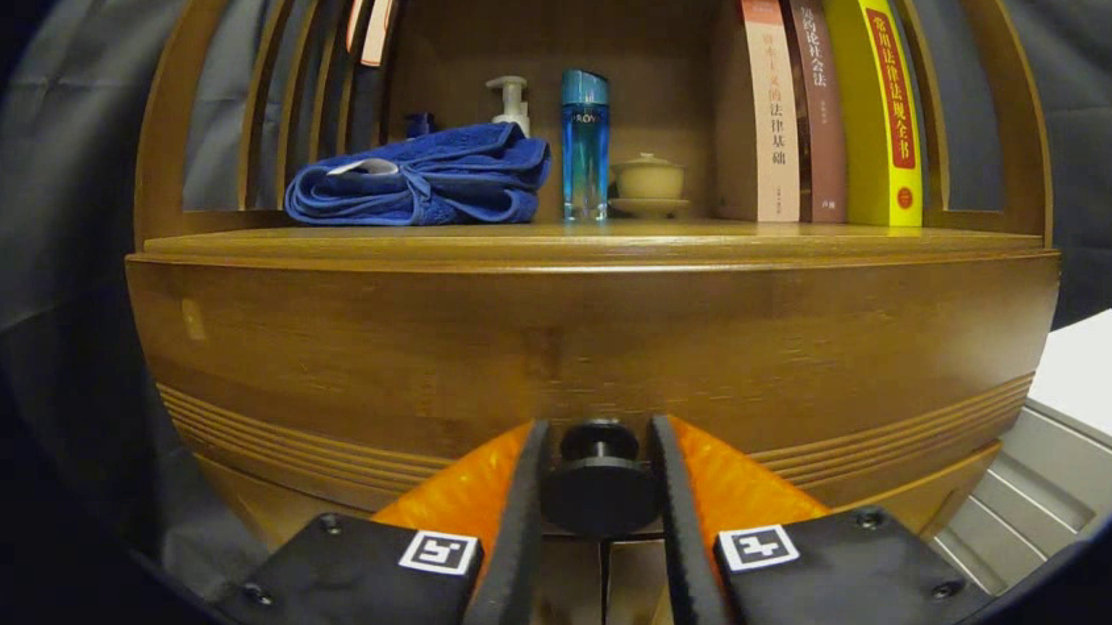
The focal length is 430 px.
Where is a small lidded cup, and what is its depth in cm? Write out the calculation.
Location: (649, 180)
Endpoints: (612, 186), (683, 186)
Span in the image = 683 - 612 = 71 px
Actual span: about 7.6 cm
Distance from the camera = focal length * actual span / span in the image = 430 * 7.6 / 71 = 46.0 cm
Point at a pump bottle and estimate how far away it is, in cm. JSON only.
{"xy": [509, 100], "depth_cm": 47.2}
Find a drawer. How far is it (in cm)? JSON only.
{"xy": [583, 357], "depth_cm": 14.6}
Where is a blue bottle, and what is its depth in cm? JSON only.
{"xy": [586, 144], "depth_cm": 46.1}
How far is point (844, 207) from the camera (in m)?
0.351
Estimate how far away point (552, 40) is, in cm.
49.9
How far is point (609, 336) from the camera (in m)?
0.147
